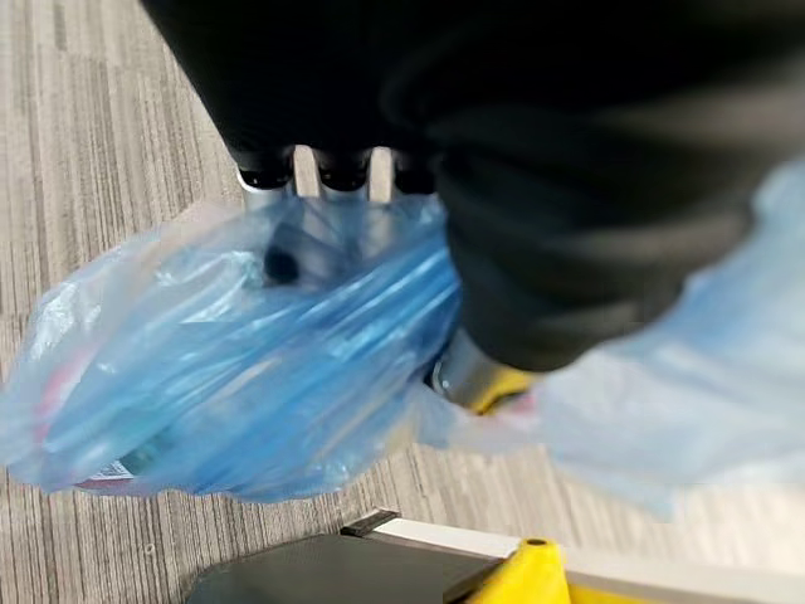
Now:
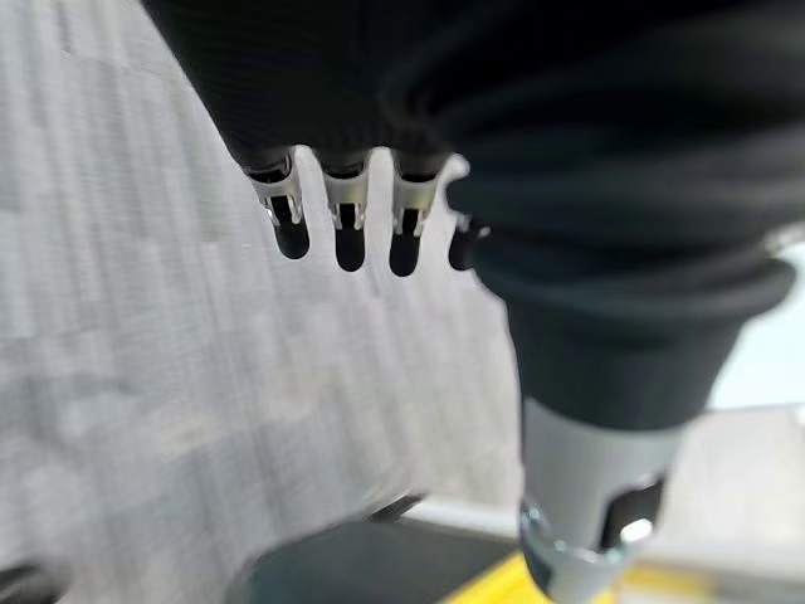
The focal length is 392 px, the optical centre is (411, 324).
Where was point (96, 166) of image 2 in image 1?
[76, 155]
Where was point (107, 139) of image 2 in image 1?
[91, 131]
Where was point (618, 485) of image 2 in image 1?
moved
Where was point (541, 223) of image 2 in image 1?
on the gripper
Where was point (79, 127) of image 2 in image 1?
[64, 118]
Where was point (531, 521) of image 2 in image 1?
moved
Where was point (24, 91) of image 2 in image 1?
[13, 82]
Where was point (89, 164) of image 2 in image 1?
[70, 152]
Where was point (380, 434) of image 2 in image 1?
hidden
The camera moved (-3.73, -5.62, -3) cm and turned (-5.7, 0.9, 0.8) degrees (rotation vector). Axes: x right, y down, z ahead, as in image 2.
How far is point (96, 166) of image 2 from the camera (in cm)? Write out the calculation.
Same point in image 1: (76, 155)
Lens distortion: small
With the camera's turn undone = (76, 155) rotated by (5.7, -0.9, -0.8) degrees = (45, 109)
Shift in y = 109 - 166 = -57 px
Pixels from centre = 109 - 324 = -215 px
Depth = (focal length * move down - pixels from centre * move ahead) / shift = (392 * (-5.62) - (-215) * (-3)) / (-57) = (-2203.04 - 645) / (-57) = -2848.04 / (-57) = 50.0 cm
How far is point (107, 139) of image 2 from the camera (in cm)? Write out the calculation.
Same point in image 1: (91, 131)
Lens distortion: small
With the camera's turn undone = (91, 131) rotated by (5.7, -0.9, -0.8) degrees = (59, 82)
Shift in y = 82 - 139 = -57 px
Pixels from centre = 82 - 324 = -242 px
Depth = (focal length * move down - pixels from centre * move ahead) / shift = (392 * (-5.62) - (-242) * (-3)) / (-57) = (-2203.04 - 726) / (-57) = -2929.04 / (-57) = 51.4 cm
